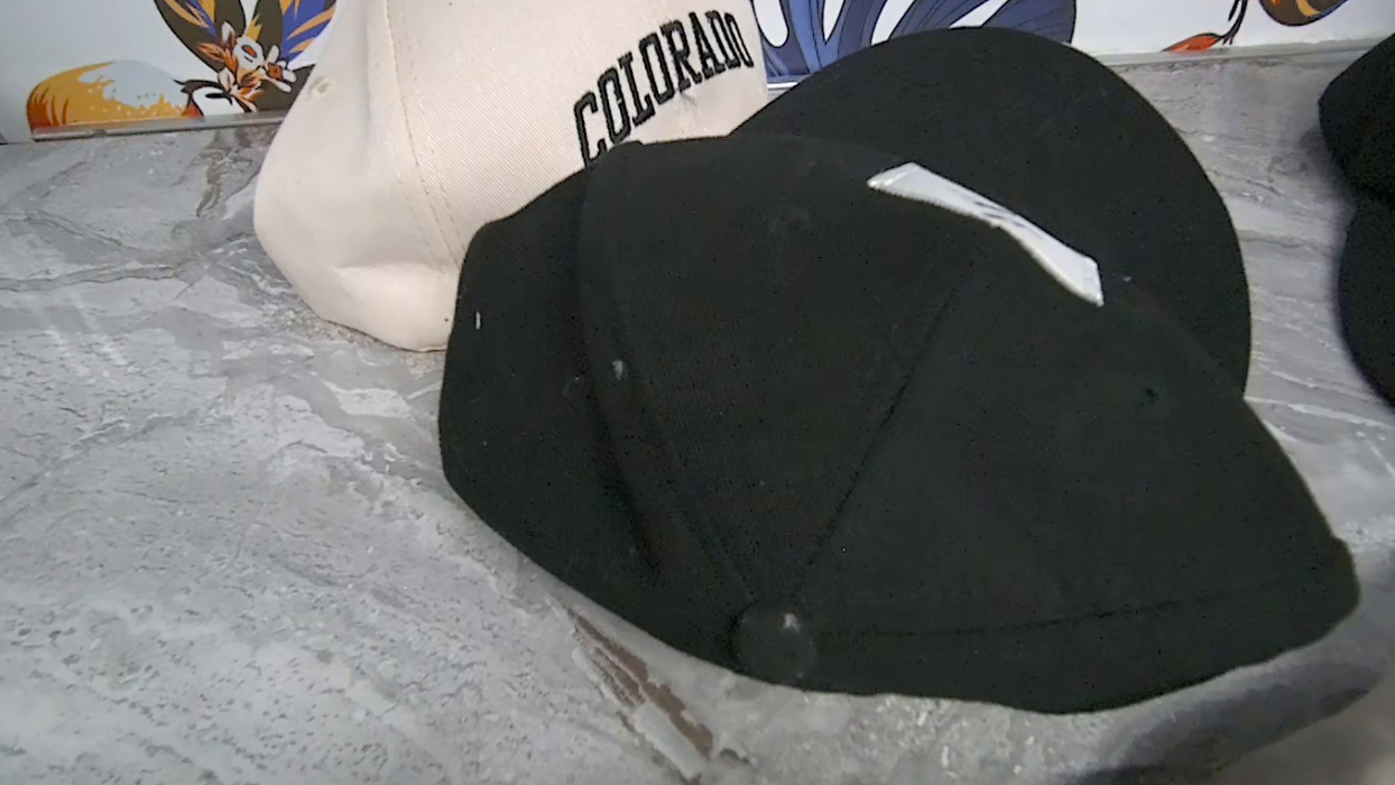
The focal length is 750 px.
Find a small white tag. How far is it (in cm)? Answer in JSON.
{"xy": [905, 182], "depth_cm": 15.0}
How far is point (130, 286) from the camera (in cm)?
28.0
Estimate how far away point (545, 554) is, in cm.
16.2
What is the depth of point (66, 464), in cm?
22.3
